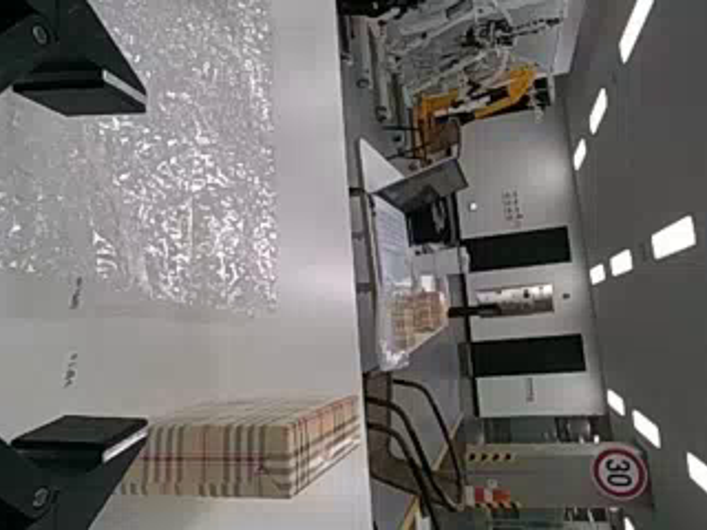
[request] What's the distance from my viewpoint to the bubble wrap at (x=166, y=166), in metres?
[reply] 0.290
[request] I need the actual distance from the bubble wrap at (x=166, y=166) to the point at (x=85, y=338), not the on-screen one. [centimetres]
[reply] 10.9
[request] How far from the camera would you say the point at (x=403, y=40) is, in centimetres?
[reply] 500.7
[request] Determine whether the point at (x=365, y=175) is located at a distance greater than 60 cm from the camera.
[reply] Yes
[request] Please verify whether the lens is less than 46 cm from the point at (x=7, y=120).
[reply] Yes
